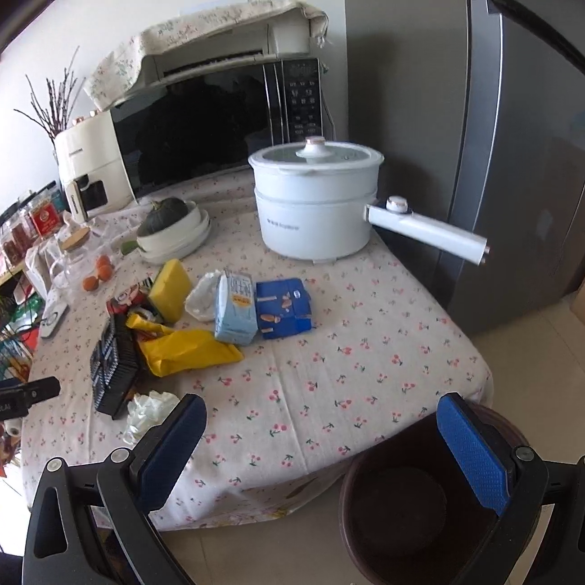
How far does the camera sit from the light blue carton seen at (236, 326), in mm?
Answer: 327
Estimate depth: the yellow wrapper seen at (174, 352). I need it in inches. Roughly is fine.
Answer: 11
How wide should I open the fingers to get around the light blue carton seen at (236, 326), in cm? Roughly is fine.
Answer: 5
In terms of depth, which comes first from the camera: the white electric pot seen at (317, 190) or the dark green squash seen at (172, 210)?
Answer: white electric pot
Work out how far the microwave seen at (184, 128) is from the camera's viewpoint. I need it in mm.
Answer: 420
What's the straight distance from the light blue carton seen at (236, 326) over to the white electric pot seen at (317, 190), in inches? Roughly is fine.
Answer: 9
